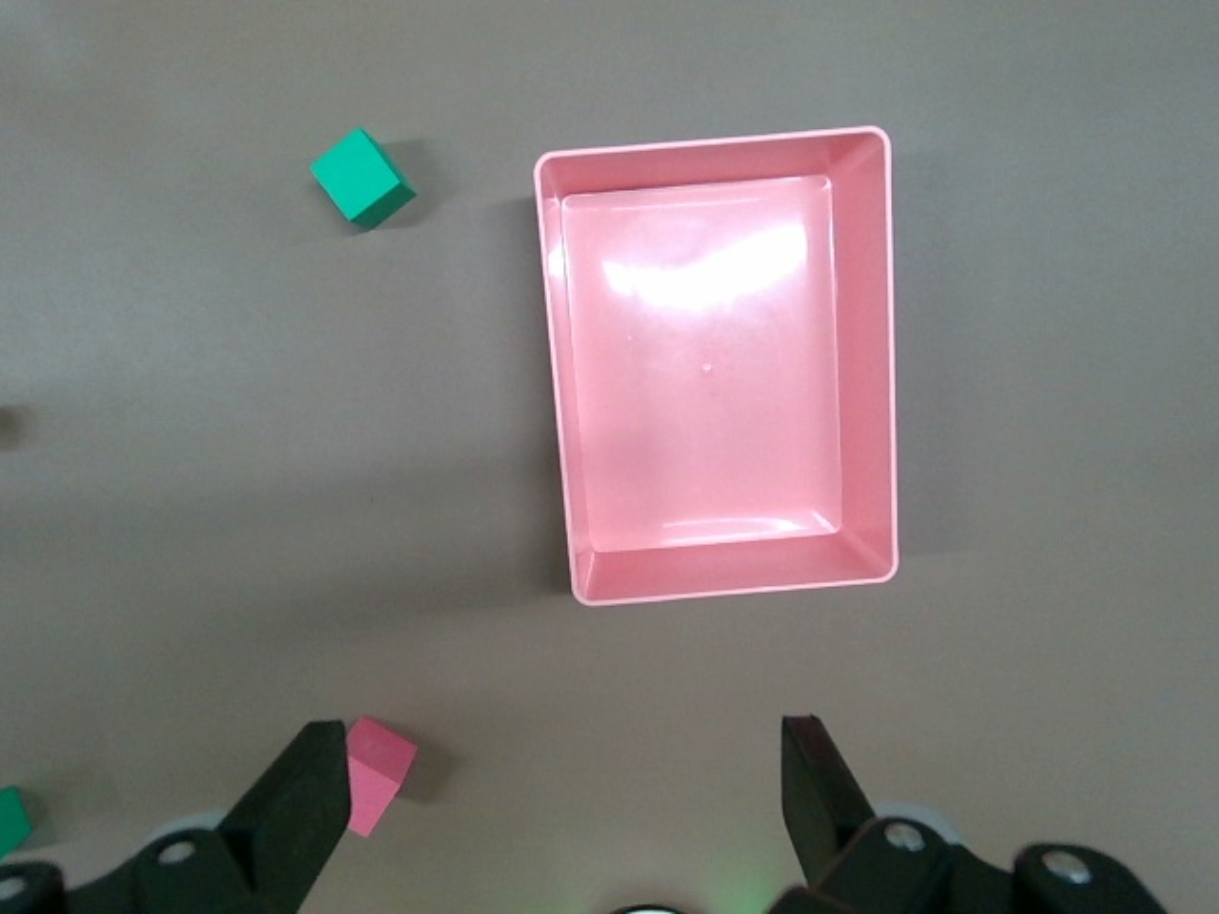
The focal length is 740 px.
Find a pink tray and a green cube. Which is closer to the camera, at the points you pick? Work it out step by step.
Pink tray: at (717, 271), depth ~ 60.4 cm
Green cube: at (353, 172), depth ~ 54.5 cm
Comparison: 54.5 < 60.4
Closer to the camera: green cube
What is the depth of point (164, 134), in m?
0.58
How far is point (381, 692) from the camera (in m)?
0.68
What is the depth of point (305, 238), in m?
0.60
